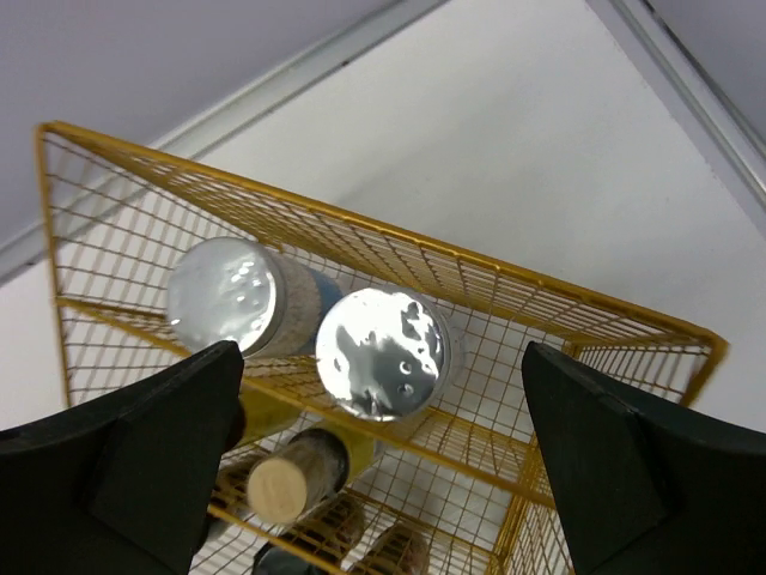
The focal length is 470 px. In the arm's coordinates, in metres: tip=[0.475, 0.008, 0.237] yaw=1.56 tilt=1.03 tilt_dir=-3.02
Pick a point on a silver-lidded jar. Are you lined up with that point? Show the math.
Silver-lidded jar: at (389, 352)
Going straight down, the gripper lands at: (404, 353)
Offset right in the image ≈ -0.006 m
Offset up in the image ≈ 0.000 m
Image right, in the arm's axes = (cos(yaw), sin(yaw)) = (cos(1.56), sin(1.56)) = (0.011, 1.000)
Image up, in the arm's axes = (-sin(yaw), cos(yaw)) = (-1.000, 0.011)
Move = offset right × image right + offset up × image up = -0.006 × (0.011, 1.000) + 0.000 × (-1.000, 0.011) = (0.000, -0.006) m
Goal = tip + move = (0.475, 0.008) + (0.000, -0.006) = (0.475, 0.002) m
Distance to move = √(0.000² + (-0.006)²) = 0.006 m
Lined up (within 0.02 m)? 0.006 < 0.02, so yes
